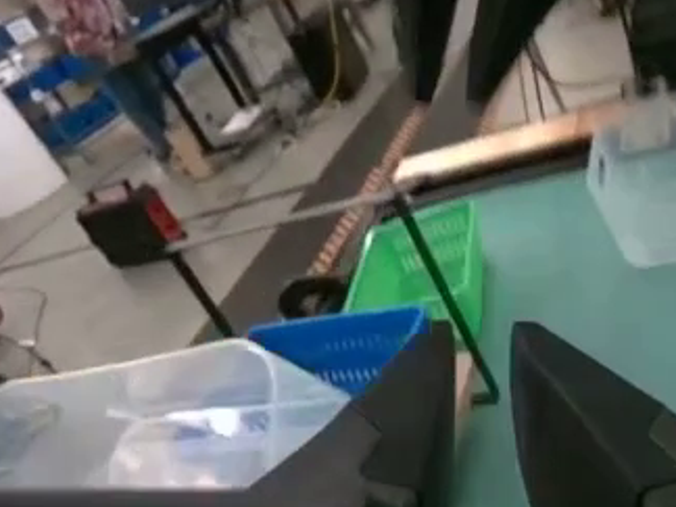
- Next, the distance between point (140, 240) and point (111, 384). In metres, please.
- 3.438 m
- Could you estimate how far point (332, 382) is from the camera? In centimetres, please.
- 50.0 cm
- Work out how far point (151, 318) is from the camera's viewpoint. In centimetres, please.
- 319.4 cm
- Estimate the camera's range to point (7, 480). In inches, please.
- 17.1 in
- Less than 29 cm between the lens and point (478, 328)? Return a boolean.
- false
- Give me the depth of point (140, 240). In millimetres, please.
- 3732 mm
